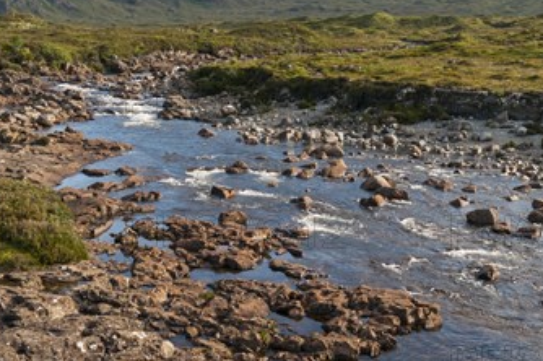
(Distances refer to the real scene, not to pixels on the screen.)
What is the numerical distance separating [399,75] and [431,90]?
985 cm

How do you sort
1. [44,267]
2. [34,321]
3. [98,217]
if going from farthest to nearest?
[98,217] > [44,267] > [34,321]

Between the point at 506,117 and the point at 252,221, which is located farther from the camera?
the point at 506,117

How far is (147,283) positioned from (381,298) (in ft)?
28.9

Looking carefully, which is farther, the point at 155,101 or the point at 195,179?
the point at 155,101

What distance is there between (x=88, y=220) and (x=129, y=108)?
40.7m

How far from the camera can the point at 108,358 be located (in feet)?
62.5

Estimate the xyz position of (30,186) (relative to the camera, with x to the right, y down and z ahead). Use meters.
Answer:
(-12.45, 0.27, 34.29)

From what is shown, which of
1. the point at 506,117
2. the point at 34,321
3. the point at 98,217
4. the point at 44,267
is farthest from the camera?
the point at 506,117

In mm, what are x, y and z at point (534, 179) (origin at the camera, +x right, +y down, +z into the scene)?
(17439, -68, 43376)

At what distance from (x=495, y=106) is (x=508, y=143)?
867cm

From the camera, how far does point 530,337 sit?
22.7 m

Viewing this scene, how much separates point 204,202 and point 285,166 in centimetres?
1011

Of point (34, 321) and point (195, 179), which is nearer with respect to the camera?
point (34, 321)

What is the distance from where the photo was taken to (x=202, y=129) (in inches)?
2276

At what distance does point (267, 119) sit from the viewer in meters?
64.4

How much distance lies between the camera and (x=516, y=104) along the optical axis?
190ft

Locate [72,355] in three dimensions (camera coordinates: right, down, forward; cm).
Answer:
(-560, 490, 1893)

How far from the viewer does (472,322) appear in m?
23.7

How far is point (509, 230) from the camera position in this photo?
1303 inches

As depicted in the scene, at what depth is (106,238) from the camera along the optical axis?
30.7m

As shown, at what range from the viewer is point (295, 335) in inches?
853

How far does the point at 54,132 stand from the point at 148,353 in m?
38.5
